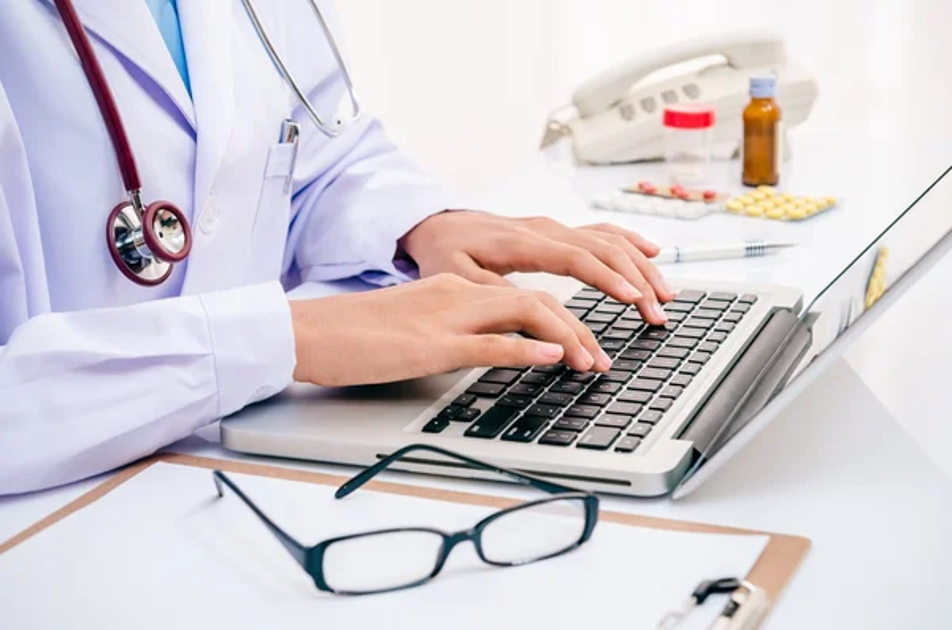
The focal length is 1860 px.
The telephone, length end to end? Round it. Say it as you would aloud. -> Twenty-two centimetres.
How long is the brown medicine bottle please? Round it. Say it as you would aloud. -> Eight centimetres.
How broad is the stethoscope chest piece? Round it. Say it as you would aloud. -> Five centimetres.
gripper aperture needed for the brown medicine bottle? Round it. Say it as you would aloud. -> Three centimetres.
